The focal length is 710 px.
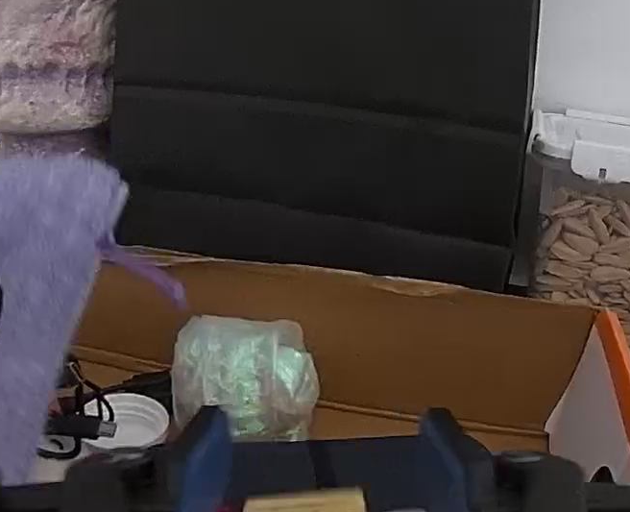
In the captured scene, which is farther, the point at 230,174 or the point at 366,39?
the point at 230,174

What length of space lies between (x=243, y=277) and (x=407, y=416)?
101 mm

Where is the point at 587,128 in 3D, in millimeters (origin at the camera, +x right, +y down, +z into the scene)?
(159, -75, 392)

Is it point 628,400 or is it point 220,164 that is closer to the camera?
point 628,400

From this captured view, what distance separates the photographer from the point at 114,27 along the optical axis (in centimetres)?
45.5

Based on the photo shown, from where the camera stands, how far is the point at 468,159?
0.371 metres

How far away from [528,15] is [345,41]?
0.102 metres

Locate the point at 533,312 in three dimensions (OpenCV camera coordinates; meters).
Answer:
(0.094, 0.024, 0.298)

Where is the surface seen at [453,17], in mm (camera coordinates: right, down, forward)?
(71, -123, 350)

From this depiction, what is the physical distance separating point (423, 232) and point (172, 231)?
6.31 inches

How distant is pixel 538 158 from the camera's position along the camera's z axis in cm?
36.4

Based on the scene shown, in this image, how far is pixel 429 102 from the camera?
370 millimetres

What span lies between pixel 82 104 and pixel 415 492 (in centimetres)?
33.9

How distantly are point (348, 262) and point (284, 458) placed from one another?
0.590ft

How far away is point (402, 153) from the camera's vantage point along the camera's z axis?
38.5cm

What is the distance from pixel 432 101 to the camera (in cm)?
36.9

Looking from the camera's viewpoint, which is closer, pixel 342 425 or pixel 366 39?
pixel 342 425

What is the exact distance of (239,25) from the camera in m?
0.398

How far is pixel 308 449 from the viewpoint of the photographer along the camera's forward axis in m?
0.258

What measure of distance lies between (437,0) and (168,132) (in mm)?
182

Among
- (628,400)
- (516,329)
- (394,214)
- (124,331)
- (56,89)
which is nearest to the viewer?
(628,400)

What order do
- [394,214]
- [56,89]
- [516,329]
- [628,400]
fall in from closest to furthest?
[628,400], [516,329], [394,214], [56,89]

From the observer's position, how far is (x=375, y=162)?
0.393 metres
